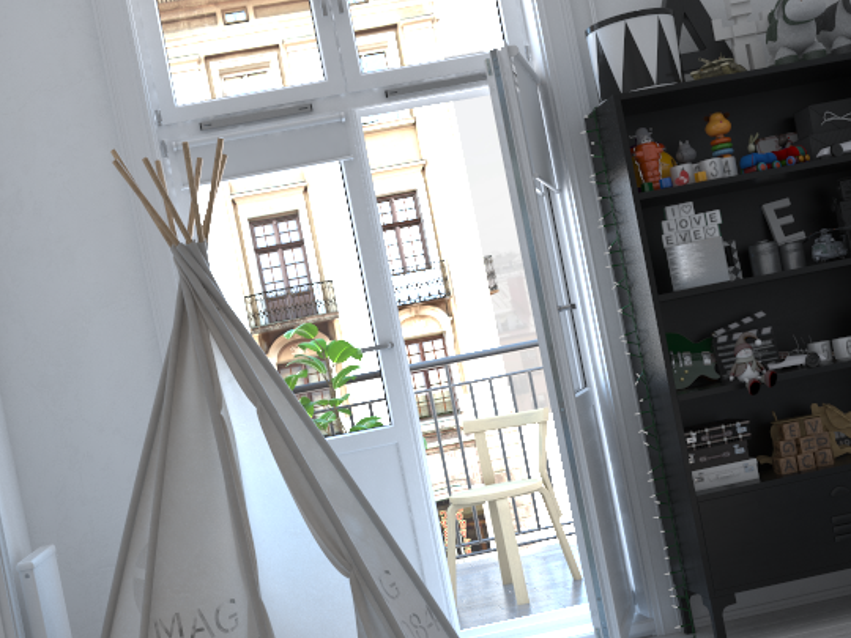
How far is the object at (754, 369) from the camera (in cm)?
414.8
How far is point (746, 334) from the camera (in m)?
4.40
